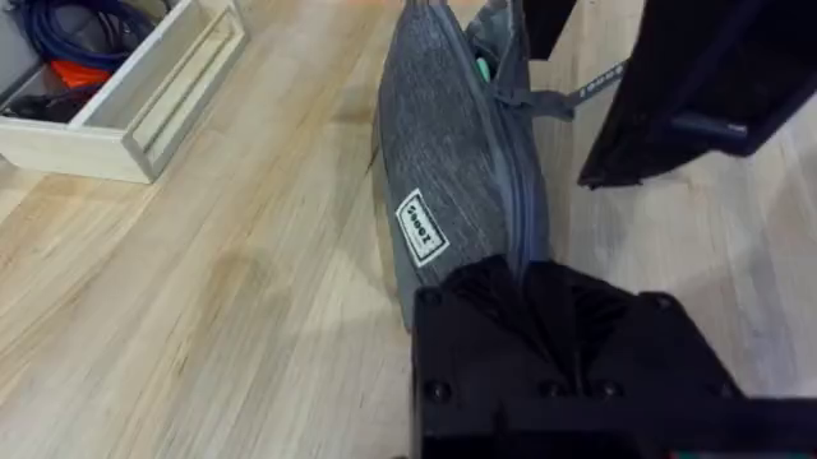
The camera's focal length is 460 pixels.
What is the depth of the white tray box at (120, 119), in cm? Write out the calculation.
Actual span ≈ 18.8 cm
Edges: (41, 170), (243, 41)
Span in pixels = √((243 - 41)² + (170 - 41)²) = 240 px
Depth = focal length × actual span / span in pixels = 460 × 18.8 / 240 = 36.0 cm
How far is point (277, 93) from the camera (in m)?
0.377
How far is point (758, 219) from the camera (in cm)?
28.3
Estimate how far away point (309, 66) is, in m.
0.396
